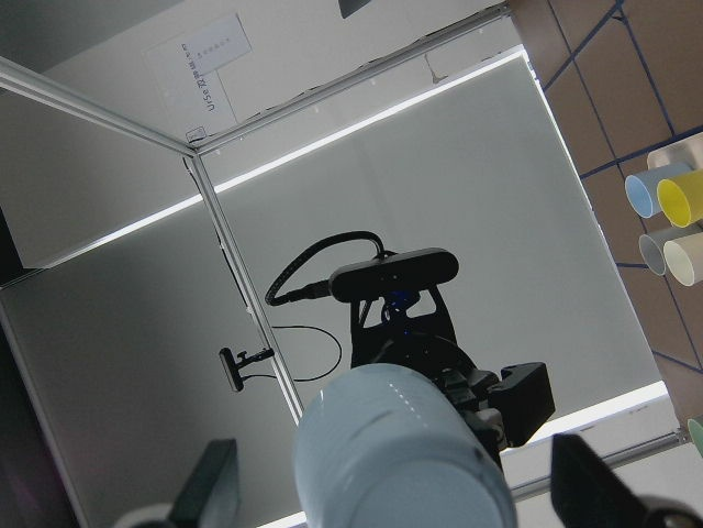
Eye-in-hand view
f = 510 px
- depth at point [51, 297]: 2.7 metres.
- farther item, point [655, 174] vs point [548, 260]: Point [548, 260].
- camera range to point [56, 87]: 0.8 metres.
- depth of point [611, 374]: 2.4 metres.
- point [526, 322] depth value: 2.5 metres.
- point [453, 36] depth value: 1.3 metres.
